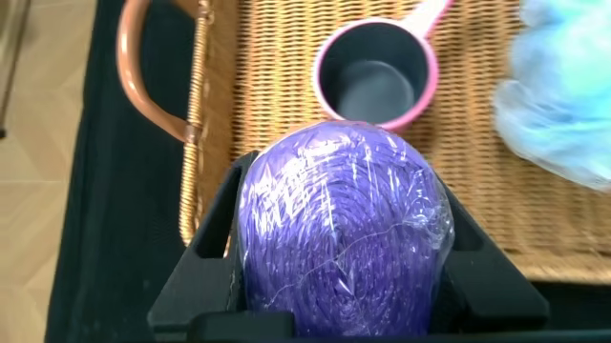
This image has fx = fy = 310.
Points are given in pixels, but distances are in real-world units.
The straight-line distance between the spot at (443, 24) and the spot at (337, 73) is 108 mm.
Relative to the camera, the spot at (364, 213) sits at a depth of 74 mm.
The estimated depth of the spot at (443, 24) from the camera is 280 mm.
The distance between the lens and the spot at (362, 297) is 72 mm.
The distance from the spot at (557, 124) to the spot at (362, 297) is 180 mm.
Of the spot at (557, 124) and the spot at (118, 256), the shallower in depth is the spot at (557, 124).
Comparing the spot at (337, 73) and the spot at (177, 104), the smaller distance from the camera belongs to the spot at (337, 73).
As the crow flies, the spot at (177, 104) to the spot at (364, 213) is 301 mm.
